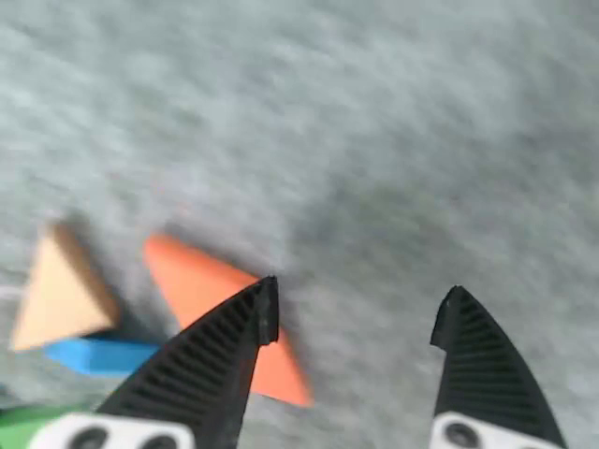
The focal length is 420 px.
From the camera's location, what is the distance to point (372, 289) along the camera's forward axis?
12.6 centimetres

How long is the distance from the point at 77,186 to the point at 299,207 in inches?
2.37

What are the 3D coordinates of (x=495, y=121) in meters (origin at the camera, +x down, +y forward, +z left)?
(-0.025, 0.103, -0.046)

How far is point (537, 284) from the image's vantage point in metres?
0.122

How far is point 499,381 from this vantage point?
8.7 cm

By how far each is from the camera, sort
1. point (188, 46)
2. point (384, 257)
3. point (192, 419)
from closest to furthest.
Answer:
point (192, 419) → point (188, 46) → point (384, 257)

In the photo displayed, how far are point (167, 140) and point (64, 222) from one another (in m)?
0.040

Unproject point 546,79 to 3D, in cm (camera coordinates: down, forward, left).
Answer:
(-3.4, 9.9, -5.5)

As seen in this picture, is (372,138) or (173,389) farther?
(372,138)

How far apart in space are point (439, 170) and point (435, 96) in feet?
0.061

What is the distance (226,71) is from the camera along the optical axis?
0.330 ft

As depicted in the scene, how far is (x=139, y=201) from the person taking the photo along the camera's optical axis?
11.6 centimetres

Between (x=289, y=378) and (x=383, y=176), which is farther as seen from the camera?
(x=289, y=378)

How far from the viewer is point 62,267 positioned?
0.117 metres

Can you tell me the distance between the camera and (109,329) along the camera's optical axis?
0.135 m

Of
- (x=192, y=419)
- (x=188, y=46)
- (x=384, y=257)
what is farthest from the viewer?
(x=384, y=257)

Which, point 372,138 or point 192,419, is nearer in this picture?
point 192,419

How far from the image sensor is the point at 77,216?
118 millimetres

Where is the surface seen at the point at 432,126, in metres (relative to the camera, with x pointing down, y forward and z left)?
(-0.024, 0.105, -0.031)

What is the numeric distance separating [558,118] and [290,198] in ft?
0.226

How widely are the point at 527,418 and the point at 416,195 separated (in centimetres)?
5.7

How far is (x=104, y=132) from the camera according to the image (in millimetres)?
108

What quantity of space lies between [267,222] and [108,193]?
0.143 ft
